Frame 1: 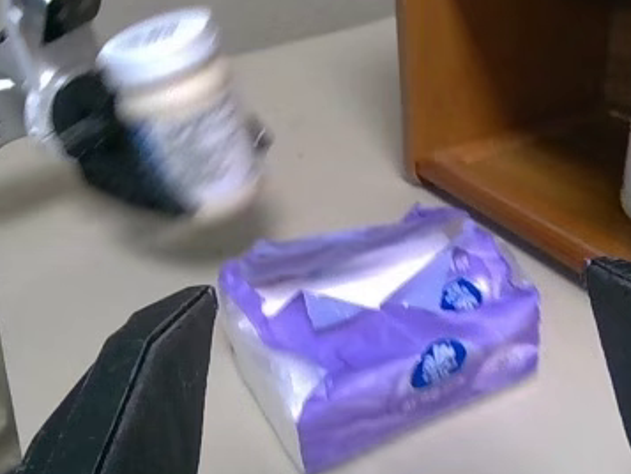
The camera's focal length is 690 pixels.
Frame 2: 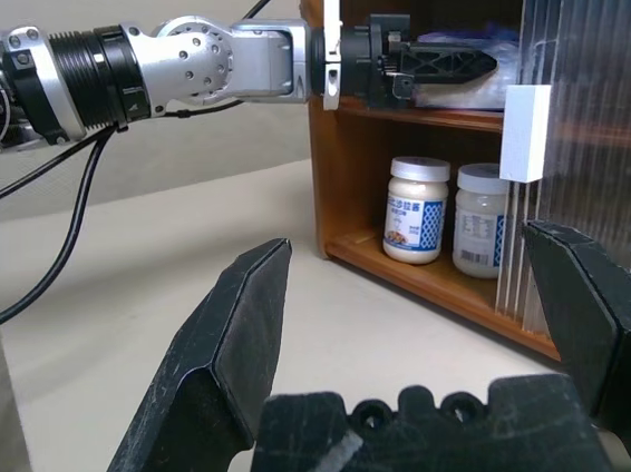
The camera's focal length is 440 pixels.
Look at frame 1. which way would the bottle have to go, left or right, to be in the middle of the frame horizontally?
right
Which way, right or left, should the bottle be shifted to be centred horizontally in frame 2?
left
